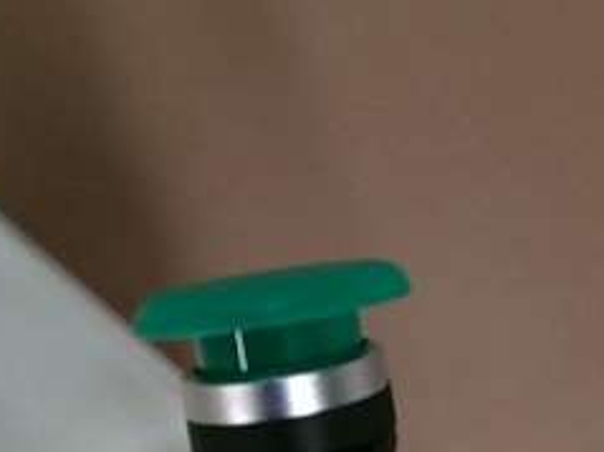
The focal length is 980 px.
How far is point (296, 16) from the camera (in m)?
0.399
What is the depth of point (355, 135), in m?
0.401
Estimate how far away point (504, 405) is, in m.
0.405
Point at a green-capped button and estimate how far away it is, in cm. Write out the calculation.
Pixel: (289, 319)
Edges: (266, 271), (283, 373)
Size in the image = √((283 − 266)² + (373 − 271)²) = 103 px
Actual size ≈ 1.4 cm
Distance = focal length × actual size ÷ size in the image = 980 × 1.4 ÷ 103 = 13.3 cm
